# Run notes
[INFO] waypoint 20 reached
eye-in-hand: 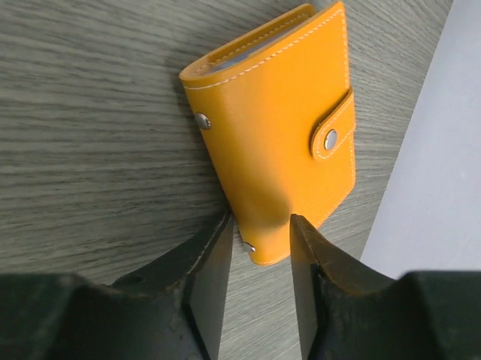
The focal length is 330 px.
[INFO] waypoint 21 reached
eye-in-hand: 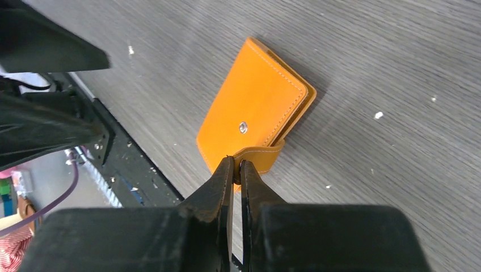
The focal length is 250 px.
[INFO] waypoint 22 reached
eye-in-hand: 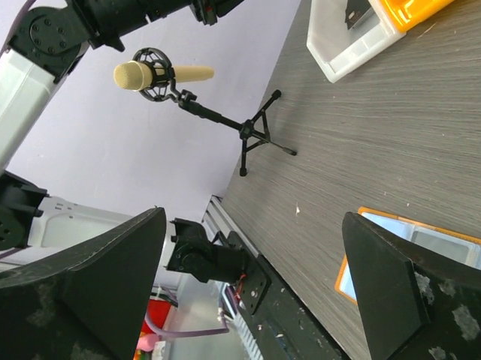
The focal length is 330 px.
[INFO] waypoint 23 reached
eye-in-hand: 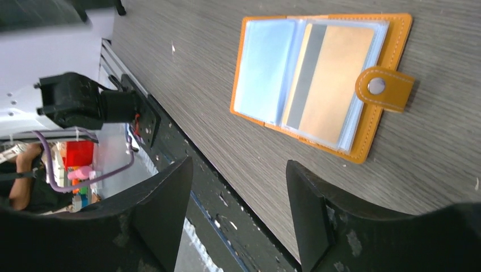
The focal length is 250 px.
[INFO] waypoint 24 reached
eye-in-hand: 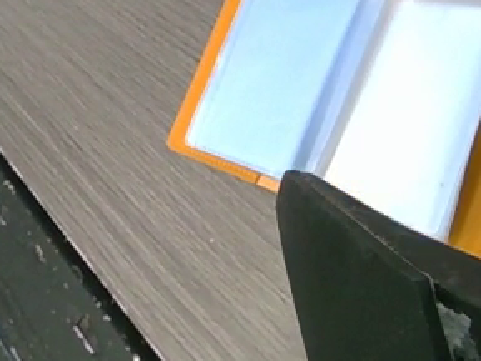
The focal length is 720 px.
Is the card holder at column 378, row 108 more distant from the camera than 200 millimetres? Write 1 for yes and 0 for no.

1

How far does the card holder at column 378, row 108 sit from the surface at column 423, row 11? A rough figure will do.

~44 millimetres

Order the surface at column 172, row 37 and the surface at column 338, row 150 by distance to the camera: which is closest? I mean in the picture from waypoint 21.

the surface at column 338, row 150

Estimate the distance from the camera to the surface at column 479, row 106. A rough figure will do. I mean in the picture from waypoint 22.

~289 millimetres

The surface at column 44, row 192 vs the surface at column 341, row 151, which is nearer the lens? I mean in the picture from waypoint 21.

the surface at column 341, row 151

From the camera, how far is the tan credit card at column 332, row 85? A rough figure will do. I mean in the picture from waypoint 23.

~187 millimetres

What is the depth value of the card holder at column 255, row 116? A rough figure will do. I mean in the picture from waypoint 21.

~173 millimetres

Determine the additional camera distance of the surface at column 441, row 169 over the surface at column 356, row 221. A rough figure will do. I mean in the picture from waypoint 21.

~110 millimetres

